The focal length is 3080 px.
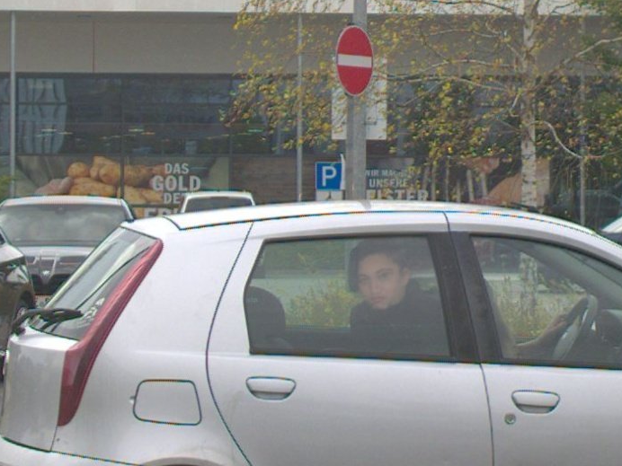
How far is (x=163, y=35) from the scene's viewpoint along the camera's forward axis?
239 ft

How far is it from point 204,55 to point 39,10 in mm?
6037

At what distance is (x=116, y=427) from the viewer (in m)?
10.3

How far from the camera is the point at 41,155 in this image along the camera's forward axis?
238 feet

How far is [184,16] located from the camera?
72.6 metres

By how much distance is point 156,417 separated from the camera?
1026cm

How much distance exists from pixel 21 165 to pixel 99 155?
1860 mm

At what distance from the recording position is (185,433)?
10298 mm

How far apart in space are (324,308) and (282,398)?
1364 millimetres

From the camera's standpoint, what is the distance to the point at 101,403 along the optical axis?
10268 millimetres

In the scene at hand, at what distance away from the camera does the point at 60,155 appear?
72.6 m

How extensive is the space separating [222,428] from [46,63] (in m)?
62.6

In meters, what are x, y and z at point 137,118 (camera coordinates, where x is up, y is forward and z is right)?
(2.70, 72.73, -4.10)

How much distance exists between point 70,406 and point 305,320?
162 centimetres

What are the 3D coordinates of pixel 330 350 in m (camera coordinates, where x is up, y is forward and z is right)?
(-0.40, 10.65, 0.07)

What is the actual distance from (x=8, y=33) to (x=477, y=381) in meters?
62.6

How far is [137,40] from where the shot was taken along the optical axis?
72.7 metres

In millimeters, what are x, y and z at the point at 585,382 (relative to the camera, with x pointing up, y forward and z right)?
(-502, 10499, 932)
